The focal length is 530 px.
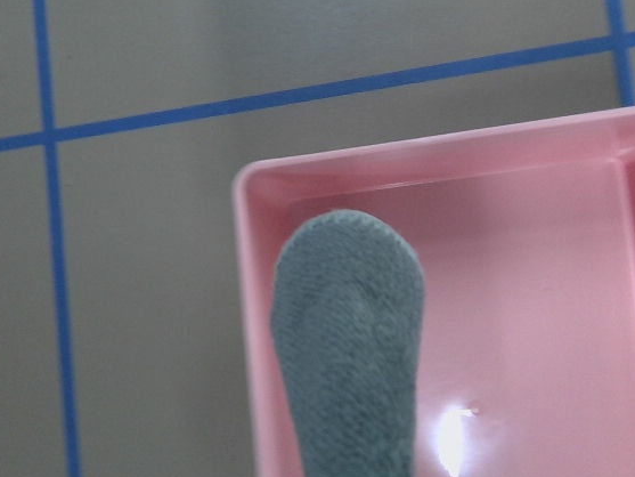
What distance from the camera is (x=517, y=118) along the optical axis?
360mm

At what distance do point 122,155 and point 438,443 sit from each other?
0.300 meters

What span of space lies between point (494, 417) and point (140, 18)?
376mm

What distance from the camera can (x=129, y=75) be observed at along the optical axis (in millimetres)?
383

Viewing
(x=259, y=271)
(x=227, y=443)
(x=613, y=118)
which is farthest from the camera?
(x=227, y=443)

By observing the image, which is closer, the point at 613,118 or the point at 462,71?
the point at 613,118

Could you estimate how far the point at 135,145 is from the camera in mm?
382

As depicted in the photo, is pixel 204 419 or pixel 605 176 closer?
pixel 605 176

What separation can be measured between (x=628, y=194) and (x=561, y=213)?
1.63 inches

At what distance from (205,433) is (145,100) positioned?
24.3 centimetres

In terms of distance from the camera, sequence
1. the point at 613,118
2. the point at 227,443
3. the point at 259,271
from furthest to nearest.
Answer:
1. the point at 227,443
2. the point at 259,271
3. the point at 613,118

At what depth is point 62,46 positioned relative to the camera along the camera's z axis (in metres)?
0.388

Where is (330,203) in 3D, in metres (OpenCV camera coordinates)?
(0.009, -0.024, 0.366)

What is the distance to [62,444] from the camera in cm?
38.3

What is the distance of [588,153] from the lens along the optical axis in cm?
33.4

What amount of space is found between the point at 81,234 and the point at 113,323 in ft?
0.229

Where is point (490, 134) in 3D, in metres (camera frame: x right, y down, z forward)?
(0.086, -0.052, 0.263)

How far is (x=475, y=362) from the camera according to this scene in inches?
14.09

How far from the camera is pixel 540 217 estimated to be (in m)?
0.356

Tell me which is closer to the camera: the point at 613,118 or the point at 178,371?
the point at 613,118

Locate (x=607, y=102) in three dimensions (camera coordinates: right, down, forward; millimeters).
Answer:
(193, -91, 355)

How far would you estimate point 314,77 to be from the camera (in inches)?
14.65
